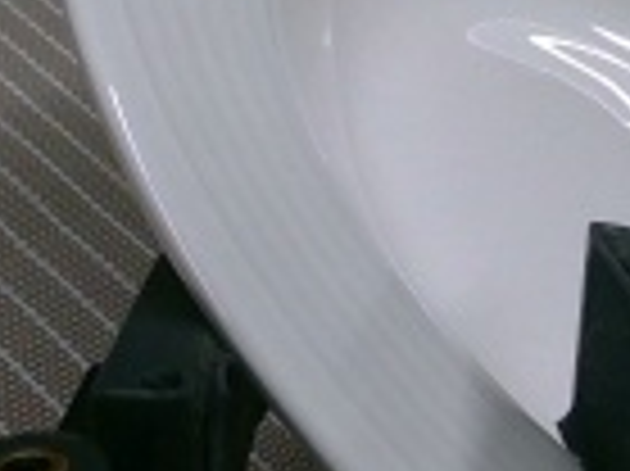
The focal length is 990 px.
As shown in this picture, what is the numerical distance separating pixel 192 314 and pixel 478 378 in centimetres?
2.9

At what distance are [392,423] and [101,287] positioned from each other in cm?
16.4

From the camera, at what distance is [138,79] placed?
9.2cm

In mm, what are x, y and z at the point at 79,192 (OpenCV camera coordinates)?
(-61, -11, 259)

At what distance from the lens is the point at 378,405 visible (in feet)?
0.283

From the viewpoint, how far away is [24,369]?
215 mm

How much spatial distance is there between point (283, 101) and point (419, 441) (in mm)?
40

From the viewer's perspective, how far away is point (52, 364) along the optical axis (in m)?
0.218

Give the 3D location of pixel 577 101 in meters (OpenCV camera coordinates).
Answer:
(0.051, -0.026, 0.191)

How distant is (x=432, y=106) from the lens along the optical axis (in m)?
0.173

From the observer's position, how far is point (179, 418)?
0.074 metres

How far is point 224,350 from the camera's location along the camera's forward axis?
0.275ft

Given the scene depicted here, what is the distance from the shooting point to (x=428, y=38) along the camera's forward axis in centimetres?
17.9

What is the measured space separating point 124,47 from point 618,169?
4.79 inches

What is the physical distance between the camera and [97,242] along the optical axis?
0.249 metres

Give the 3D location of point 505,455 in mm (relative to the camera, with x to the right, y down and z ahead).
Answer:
(18, 20, 90)

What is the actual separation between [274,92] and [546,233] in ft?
0.265

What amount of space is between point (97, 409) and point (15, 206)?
0.599 ft
